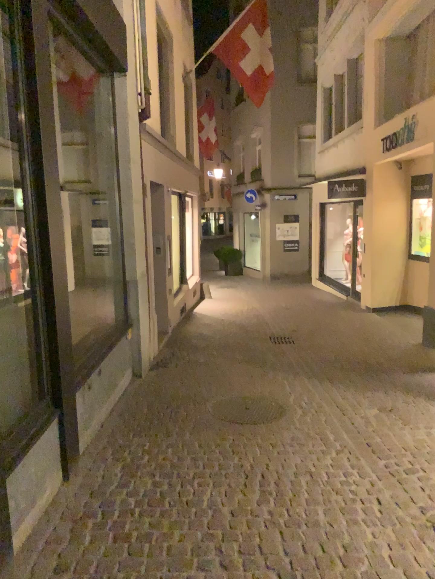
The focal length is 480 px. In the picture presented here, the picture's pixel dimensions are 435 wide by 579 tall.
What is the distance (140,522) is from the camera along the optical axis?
2592mm

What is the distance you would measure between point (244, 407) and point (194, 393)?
618mm

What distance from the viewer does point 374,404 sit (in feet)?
14.3

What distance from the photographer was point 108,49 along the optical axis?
13.7 ft

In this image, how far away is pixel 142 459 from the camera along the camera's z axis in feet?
10.9

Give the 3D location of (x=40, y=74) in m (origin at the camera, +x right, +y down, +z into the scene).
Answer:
(-0.99, -1.18, 2.73)

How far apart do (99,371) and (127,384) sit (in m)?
0.93

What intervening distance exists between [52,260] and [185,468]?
5.26ft

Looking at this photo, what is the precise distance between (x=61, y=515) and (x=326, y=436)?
2.01m

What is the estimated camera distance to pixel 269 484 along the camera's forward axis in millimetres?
2996

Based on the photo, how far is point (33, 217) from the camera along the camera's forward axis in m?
2.79

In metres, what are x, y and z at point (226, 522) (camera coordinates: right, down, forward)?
(0.05, 1.28, 2.59)

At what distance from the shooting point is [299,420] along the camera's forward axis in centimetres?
406

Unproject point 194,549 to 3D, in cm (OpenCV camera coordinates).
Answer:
(-11, 130, 236)

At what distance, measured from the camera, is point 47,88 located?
2.78 metres

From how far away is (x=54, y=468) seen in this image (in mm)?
2912

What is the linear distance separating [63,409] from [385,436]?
7.77ft

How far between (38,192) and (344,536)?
2.49 metres
